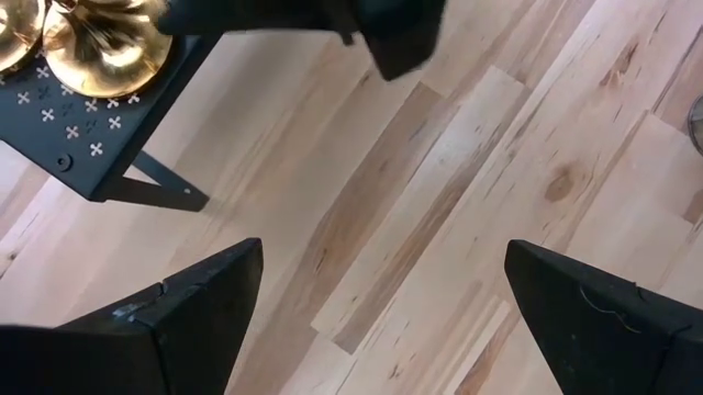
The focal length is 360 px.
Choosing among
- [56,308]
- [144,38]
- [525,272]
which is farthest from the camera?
[56,308]

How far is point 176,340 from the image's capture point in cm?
6.4

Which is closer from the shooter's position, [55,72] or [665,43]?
[55,72]

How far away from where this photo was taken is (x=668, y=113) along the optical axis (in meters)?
0.312

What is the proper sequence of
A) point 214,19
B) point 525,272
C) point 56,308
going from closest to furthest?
point 525,272 < point 214,19 < point 56,308

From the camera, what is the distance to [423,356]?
30.2 cm

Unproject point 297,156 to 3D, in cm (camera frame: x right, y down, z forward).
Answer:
(-5.0, -3.9, 31.5)

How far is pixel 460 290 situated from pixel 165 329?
27.9 cm

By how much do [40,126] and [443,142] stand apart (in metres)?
0.274

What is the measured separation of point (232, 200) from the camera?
0.313m

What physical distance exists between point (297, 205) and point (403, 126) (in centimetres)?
11.7

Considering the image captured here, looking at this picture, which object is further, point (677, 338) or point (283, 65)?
point (283, 65)

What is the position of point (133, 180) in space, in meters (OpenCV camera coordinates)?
(-0.126, -0.011, 0.201)

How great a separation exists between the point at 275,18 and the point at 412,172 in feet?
0.621

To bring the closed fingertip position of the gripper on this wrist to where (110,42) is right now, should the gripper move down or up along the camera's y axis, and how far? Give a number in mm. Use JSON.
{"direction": "up", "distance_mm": 95}

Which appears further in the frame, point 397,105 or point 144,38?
point 397,105

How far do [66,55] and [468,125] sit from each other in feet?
0.919

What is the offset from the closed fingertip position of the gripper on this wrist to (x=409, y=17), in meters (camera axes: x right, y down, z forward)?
(0.008, -0.079, 0.005)

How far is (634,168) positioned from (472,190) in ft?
0.472

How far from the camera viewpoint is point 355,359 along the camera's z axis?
0.994 feet

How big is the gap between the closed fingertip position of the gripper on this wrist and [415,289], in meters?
0.209

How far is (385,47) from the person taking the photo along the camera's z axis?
0.127 metres

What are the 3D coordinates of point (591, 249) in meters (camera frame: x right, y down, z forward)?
(0.205, 0.043, 0.305)

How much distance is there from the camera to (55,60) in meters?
0.174

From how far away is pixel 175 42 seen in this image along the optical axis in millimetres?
178

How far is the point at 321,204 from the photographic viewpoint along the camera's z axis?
1.023ft

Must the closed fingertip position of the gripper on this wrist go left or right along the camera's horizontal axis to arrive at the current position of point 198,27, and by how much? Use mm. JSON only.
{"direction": "left", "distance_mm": 76}
